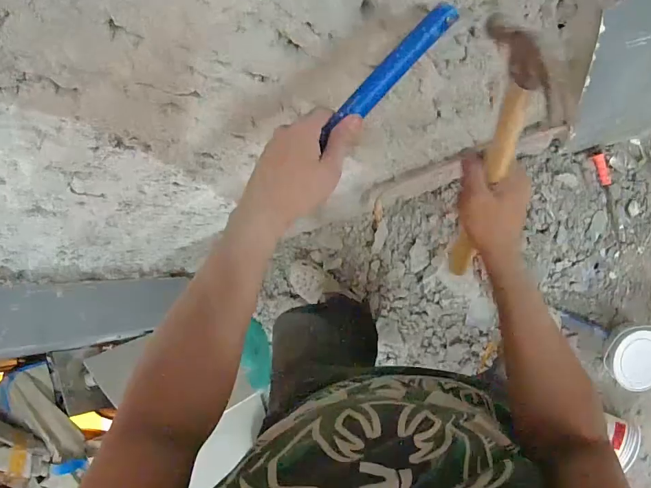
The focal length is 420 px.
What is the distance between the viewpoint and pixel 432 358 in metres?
1.33

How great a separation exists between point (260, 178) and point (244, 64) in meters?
0.21

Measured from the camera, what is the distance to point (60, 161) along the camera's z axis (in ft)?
1.83

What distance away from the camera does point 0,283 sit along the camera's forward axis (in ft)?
2.96

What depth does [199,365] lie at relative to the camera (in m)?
0.32

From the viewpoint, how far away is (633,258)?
105.9cm

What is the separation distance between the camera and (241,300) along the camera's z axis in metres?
0.35

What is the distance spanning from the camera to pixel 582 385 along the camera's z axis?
0.35 m

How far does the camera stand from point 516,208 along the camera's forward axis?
15.51 inches

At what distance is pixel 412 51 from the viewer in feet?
1.22

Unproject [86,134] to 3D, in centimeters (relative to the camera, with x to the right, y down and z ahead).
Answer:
(-34.4, -15.9, 52.2)

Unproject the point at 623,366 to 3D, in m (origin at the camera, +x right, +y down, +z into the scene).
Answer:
(0.808, 0.327, 0.905)

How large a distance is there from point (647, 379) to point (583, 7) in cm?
95.8

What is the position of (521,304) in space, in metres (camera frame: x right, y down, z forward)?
(0.194, 0.060, 0.386)

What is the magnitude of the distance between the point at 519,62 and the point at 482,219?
0.535 feet
